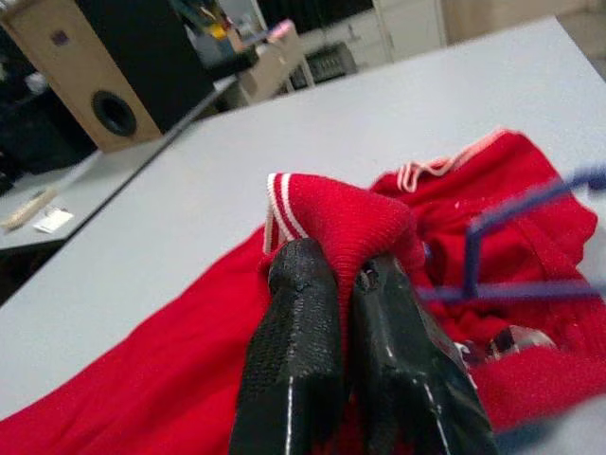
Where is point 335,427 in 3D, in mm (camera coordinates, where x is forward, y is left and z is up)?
(61, -5, -32)

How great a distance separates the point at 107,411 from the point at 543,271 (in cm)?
28.0

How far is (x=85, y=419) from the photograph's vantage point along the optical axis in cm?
25.9

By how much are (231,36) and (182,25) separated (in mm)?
288

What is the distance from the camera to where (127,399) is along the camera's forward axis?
0.803 ft

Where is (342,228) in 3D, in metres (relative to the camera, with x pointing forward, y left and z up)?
(0.078, -0.007, 0.000)

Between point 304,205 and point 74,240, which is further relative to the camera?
point 74,240

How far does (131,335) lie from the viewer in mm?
323

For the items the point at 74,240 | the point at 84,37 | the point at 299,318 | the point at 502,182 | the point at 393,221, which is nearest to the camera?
the point at 299,318

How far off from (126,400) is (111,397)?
2.5 centimetres

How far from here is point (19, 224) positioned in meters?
0.78

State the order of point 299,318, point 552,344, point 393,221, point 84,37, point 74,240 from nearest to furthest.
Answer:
1. point 299,318
2. point 393,221
3. point 552,344
4. point 74,240
5. point 84,37

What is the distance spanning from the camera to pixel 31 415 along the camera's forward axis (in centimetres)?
28.6

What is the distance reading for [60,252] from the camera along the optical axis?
592mm

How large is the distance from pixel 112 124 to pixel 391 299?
39.67 inches

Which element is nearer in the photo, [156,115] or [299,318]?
[299,318]

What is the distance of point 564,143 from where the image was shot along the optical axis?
325mm

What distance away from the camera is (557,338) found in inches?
6.81

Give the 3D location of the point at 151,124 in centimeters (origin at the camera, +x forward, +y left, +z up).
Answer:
(86.5, 35.9, 24.6)

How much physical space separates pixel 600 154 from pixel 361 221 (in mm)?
319

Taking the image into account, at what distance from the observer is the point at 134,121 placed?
34.56 inches

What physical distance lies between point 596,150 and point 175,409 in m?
0.37

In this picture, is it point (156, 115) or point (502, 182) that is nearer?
point (502, 182)
